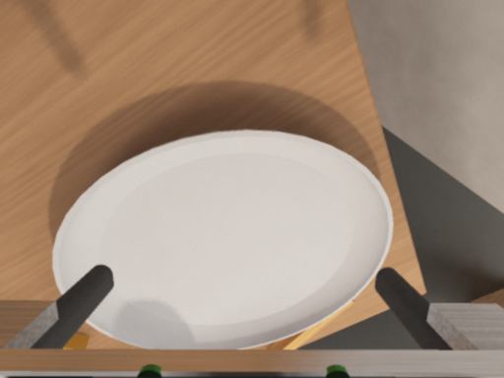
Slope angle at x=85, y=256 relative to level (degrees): 33
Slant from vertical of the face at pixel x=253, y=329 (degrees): 56
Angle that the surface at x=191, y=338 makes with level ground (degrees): 39
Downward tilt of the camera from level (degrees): 52
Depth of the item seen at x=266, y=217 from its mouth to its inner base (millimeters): 17
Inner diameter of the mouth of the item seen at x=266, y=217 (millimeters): 229
